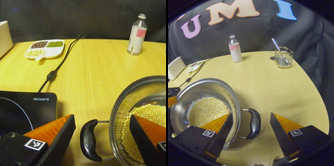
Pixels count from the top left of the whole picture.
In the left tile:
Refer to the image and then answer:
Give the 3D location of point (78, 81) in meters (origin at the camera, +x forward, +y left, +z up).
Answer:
(0.321, 0.013, 0.004)

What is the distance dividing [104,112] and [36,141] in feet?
0.612

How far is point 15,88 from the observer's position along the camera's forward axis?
0.980 feet

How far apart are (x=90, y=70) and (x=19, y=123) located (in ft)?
0.859

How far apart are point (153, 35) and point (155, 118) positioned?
21.16 inches

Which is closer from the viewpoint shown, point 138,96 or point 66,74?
point 138,96

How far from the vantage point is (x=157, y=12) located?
370 millimetres

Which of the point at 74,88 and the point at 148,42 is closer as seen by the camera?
the point at 74,88

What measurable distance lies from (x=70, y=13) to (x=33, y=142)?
568 mm

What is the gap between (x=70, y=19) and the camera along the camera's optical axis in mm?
476

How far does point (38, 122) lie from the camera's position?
0.177 metres

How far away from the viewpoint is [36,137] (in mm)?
97

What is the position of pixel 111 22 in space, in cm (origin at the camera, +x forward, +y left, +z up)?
(46.5, -12.8, 33.3)

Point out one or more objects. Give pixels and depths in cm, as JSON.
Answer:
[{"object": "desk", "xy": [95, 71], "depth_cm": 34.9}]

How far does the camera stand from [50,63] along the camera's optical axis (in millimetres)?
385

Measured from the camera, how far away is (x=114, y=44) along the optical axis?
19.10 inches

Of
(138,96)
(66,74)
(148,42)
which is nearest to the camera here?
(138,96)

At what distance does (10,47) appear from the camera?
457 millimetres
